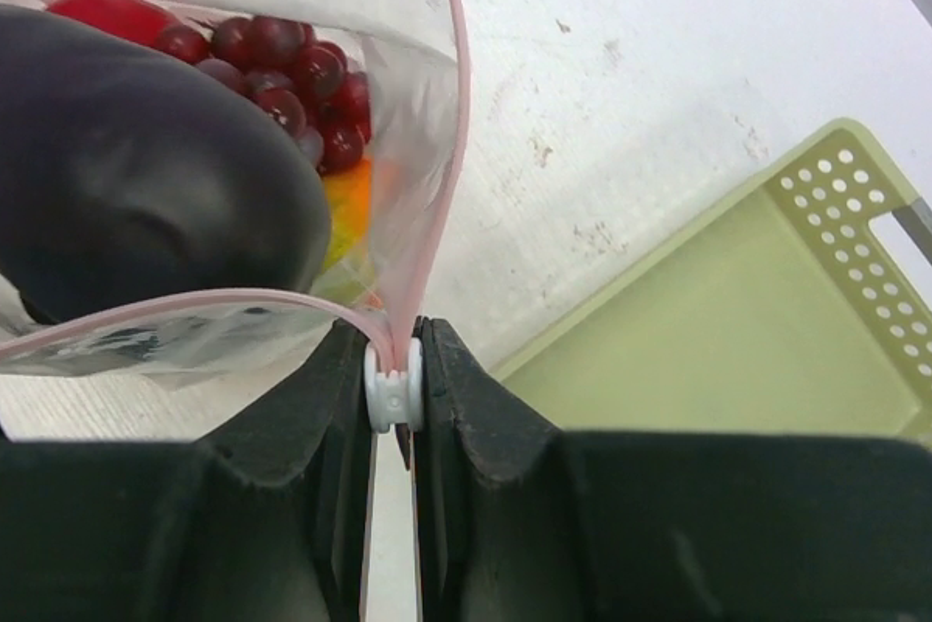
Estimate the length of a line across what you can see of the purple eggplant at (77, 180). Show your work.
Actual size ≈ 6.4 cm
Opposite edges: (31, 306), (129, 42)
Size in pixels = √((129 - 31)² + (306 - 42)²) = 282 px
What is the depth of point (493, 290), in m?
0.414
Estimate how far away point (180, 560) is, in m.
0.035
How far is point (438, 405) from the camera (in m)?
0.093
